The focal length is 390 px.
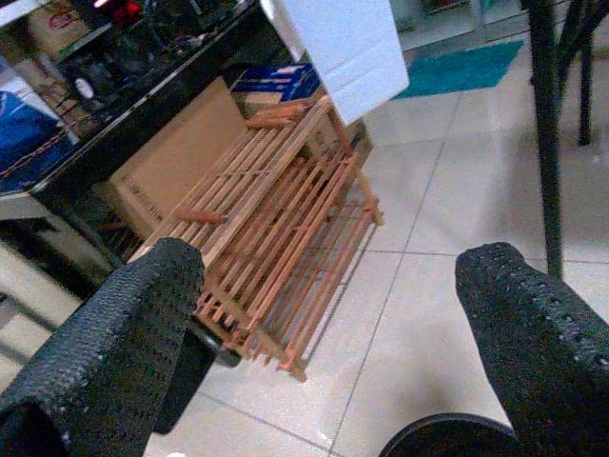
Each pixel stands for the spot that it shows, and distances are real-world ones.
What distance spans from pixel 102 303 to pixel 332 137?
1301 millimetres

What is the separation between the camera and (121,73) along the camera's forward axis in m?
1.078

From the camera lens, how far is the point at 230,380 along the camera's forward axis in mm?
1075

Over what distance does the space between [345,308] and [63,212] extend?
710 mm

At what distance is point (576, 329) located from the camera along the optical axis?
0.062 meters

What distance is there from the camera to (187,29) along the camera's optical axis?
106.0cm

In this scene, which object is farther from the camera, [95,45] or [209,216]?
[95,45]

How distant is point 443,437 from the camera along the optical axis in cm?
55.8

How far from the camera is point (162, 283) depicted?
7.7 cm

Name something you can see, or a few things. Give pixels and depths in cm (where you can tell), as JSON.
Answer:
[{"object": "black table leg", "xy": [543, 132], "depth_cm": 52.2}, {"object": "cardboard box", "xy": [182, 152]}]

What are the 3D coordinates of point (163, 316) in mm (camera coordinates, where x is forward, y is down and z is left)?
(78, 19, 28)

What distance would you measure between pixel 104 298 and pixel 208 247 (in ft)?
2.293

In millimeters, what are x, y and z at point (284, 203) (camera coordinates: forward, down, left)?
(1120, -50, 53)

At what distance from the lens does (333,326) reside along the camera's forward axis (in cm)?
103.3

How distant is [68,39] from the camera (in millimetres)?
1280

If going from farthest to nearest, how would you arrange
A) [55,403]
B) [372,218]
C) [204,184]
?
[372,218] → [204,184] → [55,403]

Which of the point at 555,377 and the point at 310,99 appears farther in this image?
the point at 310,99

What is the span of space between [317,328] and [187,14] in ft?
3.031
